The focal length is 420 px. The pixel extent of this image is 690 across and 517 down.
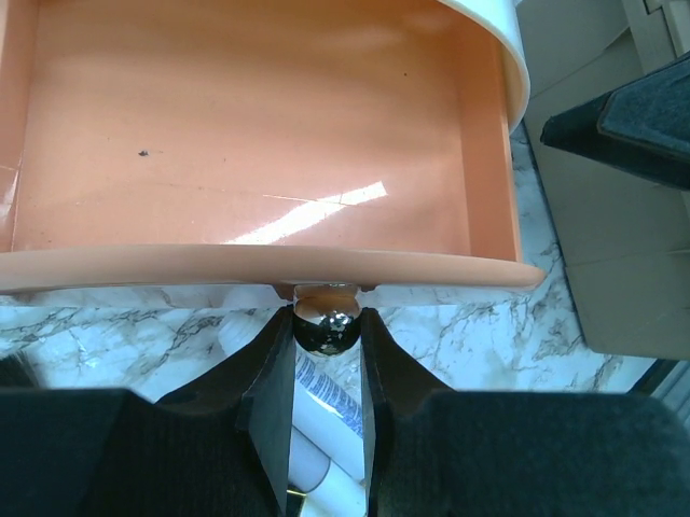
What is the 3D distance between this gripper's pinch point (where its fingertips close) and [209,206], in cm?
6.1

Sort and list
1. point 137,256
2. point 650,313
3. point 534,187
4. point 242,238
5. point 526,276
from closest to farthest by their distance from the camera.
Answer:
point 137,256, point 526,276, point 242,238, point 650,313, point 534,187

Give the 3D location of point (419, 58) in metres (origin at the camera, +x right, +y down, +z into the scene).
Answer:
(0.034, -0.098, 0.201)

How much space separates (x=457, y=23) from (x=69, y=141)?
17.7 cm

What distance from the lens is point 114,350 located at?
0.29 m

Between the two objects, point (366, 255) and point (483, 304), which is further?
point (483, 304)

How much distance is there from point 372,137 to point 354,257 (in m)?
0.10

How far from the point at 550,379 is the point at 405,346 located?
194 mm

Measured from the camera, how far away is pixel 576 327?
1.636 ft

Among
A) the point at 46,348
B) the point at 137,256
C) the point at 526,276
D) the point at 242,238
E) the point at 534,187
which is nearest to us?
the point at 137,256

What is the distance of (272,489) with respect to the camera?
9.0cm

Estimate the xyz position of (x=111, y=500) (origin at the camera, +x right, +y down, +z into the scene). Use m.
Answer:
(-0.021, 0.021, 0.036)

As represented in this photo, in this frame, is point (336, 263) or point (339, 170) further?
point (339, 170)

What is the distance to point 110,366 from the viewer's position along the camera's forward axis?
286 mm

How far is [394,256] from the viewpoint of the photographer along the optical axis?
0.11 meters

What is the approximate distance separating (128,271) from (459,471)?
3.31 inches

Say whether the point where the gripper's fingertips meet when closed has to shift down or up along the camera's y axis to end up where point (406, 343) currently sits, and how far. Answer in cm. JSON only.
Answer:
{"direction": "down", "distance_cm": 5.5}

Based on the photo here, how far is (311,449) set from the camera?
12.13 inches

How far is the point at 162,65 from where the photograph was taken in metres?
0.16

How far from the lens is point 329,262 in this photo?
104mm

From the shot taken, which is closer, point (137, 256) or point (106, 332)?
point (137, 256)

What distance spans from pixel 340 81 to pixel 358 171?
4.1 cm

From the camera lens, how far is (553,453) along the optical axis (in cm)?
3.1

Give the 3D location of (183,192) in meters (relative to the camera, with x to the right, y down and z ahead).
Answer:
(-0.060, -0.026, 0.154)

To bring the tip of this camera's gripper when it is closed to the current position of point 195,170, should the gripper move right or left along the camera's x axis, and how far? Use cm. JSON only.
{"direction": "left", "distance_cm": 5.0}

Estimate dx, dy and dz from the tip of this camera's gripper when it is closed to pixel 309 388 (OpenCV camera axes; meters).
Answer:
(-0.021, 0.070, 0.151)

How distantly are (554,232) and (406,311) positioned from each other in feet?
0.78
